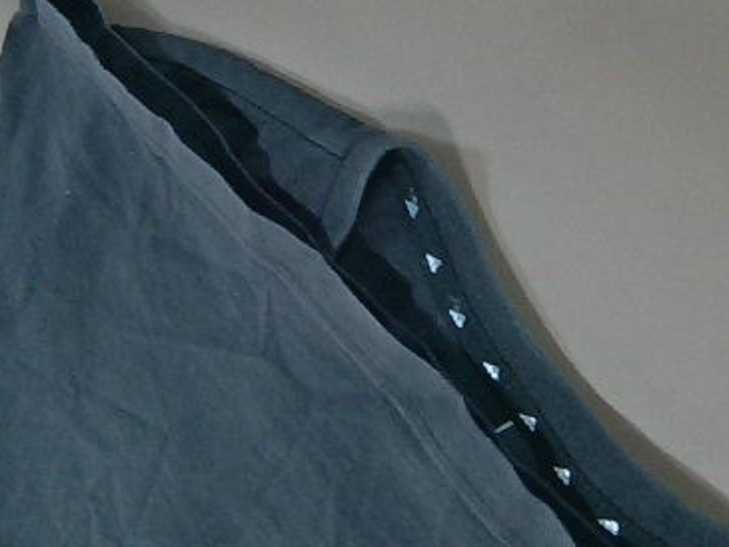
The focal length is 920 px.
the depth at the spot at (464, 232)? ~0.301 m
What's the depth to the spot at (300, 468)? ~0.333 m
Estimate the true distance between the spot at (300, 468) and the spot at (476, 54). ~0.157 m
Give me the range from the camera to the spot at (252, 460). ~0.346 m
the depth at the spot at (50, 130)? ~0.404 m
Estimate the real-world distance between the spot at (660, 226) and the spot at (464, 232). ~0.060 m
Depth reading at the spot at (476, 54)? ~0.309 m
